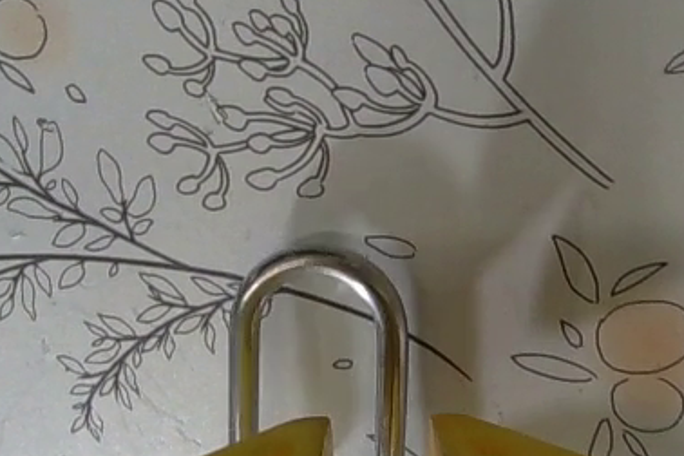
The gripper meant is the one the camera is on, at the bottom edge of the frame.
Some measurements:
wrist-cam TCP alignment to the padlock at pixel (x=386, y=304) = Right by 0.1 centimeters / up by 1.5 centimeters
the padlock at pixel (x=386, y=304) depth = 9.8 centimeters
